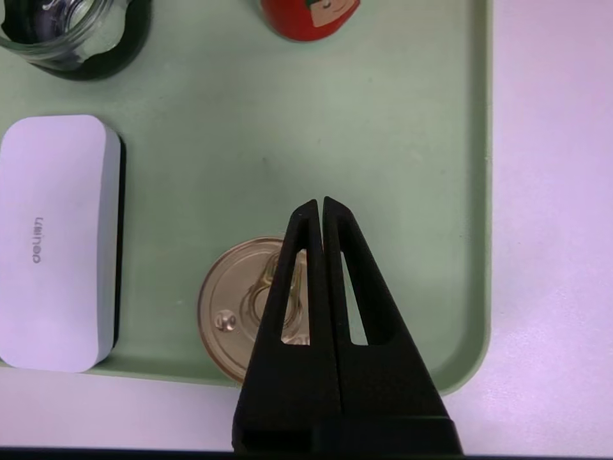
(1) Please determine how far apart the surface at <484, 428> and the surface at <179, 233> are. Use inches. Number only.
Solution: 7.1
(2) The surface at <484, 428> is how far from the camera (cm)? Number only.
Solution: 20.2
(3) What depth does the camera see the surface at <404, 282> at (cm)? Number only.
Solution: 20.9
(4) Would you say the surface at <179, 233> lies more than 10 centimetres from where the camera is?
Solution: Yes
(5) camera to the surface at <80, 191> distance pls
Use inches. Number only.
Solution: 7.7
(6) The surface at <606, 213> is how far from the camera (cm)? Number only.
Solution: 20.2
